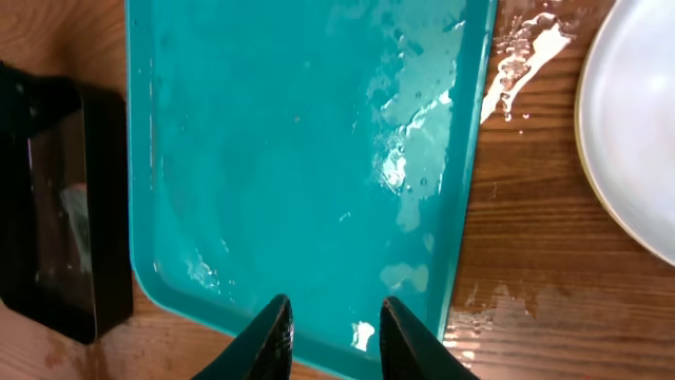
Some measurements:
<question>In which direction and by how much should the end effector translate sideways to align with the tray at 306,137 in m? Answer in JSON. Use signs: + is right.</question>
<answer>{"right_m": -0.022}</answer>
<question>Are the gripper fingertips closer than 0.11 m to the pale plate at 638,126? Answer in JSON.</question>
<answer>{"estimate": false}</answer>
